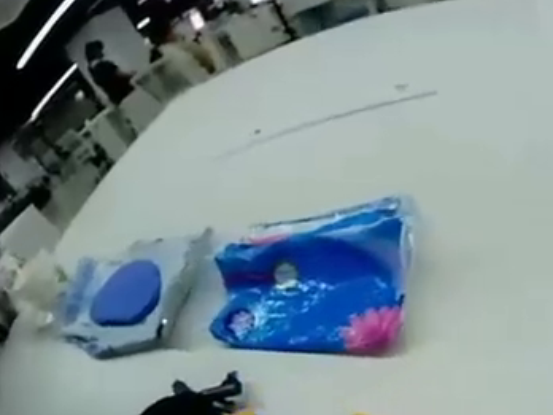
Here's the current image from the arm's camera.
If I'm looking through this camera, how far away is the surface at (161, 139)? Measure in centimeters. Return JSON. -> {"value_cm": 74.5}
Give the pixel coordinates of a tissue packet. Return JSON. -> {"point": [320, 291]}
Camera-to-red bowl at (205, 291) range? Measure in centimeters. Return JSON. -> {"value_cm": null}
